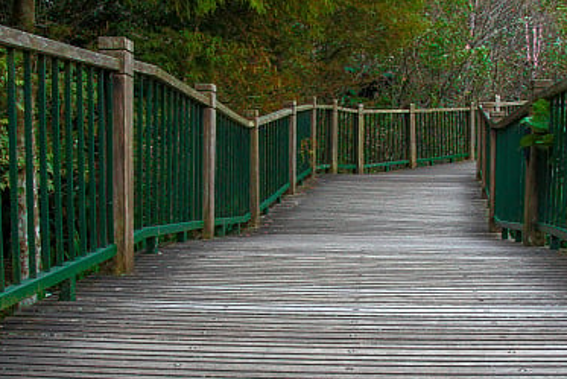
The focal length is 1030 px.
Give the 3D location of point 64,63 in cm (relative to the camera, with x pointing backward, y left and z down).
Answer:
(-404, 83, -48)

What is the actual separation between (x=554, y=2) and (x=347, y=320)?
21.8m

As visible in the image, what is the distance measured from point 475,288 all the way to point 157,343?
66.8 inches

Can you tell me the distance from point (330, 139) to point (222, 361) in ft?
44.9

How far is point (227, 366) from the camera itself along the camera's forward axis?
2997 millimetres

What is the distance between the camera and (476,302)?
4103 mm

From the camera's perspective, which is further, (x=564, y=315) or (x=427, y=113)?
(x=427, y=113)

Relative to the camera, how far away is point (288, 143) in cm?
1255

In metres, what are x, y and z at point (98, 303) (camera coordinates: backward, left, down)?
(-4.03, 0.72, 0.44)

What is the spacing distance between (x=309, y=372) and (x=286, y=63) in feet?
39.9

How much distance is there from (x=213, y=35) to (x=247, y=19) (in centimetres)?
47

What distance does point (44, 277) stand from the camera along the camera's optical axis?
3.63 metres

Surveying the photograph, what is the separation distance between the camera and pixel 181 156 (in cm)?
636

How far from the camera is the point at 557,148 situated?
5.68 metres

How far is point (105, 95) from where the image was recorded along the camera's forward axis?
15.4 ft

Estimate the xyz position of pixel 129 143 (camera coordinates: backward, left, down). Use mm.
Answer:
(-4829, 703, -206)

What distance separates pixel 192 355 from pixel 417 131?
1622cm

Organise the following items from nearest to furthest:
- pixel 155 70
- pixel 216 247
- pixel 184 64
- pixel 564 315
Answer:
pixel 564 315, pixel 155 70, pixel 216 247, pixel 184 64

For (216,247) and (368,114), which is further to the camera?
(368,114)

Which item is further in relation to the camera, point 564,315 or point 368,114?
point 368,114

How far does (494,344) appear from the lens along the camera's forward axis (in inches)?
129

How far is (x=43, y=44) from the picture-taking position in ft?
12.0

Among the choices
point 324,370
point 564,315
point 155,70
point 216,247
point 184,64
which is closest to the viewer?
point 324,370
